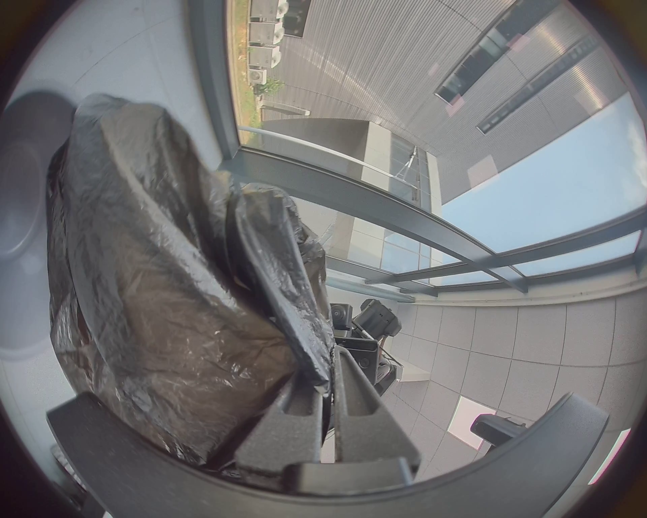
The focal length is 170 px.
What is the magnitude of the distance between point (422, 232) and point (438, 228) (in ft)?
0.485

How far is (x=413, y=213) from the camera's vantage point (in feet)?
2.895

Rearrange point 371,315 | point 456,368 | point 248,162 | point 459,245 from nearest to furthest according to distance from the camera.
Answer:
1. point 371,315
2. point 248,162
3. point 459,245
4. point 456,368

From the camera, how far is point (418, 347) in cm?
259.0

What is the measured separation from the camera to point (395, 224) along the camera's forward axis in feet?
2.754

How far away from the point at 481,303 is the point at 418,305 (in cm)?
124.6

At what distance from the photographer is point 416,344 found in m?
2.657

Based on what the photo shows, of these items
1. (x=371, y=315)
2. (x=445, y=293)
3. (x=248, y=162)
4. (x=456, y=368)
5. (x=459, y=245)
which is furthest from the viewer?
(x=445, y=293)

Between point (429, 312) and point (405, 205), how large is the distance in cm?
250.9

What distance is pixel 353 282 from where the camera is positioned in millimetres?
2981

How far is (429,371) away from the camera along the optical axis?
2178 millimetres

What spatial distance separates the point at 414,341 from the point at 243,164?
339.9 cm

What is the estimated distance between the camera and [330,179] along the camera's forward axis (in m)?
0.789

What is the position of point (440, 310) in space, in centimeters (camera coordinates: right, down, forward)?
(186.4, 82.5, 241.9)

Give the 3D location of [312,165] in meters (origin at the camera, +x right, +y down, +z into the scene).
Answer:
(-0.052, -0.449, 0.781)

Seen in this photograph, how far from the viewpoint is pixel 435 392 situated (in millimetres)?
1911

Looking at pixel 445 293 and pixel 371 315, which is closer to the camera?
pixel 371 315

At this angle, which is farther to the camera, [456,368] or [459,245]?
[456,368]

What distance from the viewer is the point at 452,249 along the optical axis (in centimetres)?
92.5

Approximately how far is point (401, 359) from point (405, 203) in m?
3.064

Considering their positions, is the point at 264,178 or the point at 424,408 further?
the point at 424,408

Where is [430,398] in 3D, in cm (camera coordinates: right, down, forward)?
(161.1, 210.4, 193.6)

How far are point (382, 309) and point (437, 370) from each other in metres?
2.905
